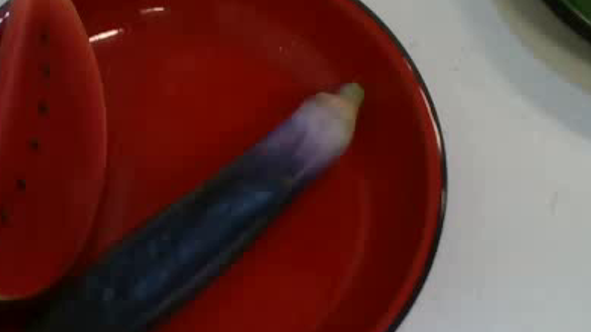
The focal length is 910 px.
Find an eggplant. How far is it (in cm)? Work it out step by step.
Pixel: (99, 314)
Edges: (175, 203), (225, 266)
Span in the image = √((225 - 175)² + (266 - 203)²) = 80 px
Actual span ≈ 3.5 cm
Distance = focal length · actual span / span in the image = 910 · 3.5 / 80 = 39.8 cm
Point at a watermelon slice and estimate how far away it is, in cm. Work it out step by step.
Pixel: (29, 201)
Edges: (0, 300), (78, 18)
Span in the image = √((78 - 0)² + (300 - 18)²) = 293 px
Actual span ≈ 13.3 cm
Distance = focal length · actual span / span in the image = 910 · 13.3 / 293 = 41.3 cm
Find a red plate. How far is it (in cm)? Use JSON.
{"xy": [213, 35], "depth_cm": 46.3}
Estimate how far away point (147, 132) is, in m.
0.452
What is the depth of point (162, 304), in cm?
39.2
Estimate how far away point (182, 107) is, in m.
0.455
